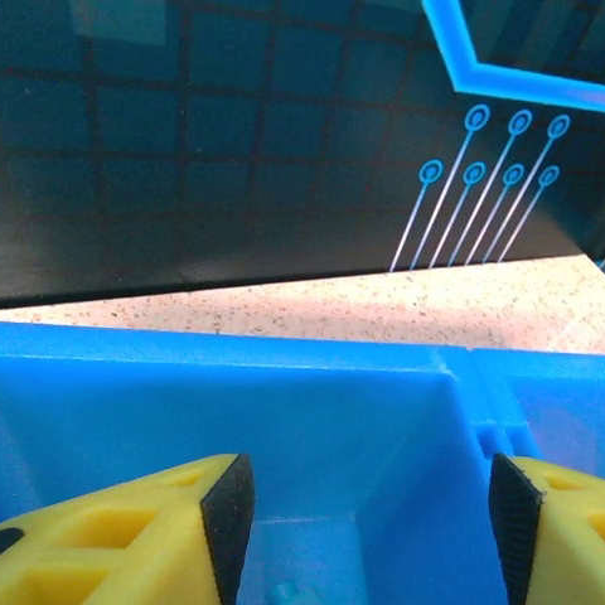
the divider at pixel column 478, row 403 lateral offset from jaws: Right 3.3 centimeters.
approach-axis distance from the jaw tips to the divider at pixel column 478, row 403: 5.6 centimeters.
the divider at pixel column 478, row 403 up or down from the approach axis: Down.
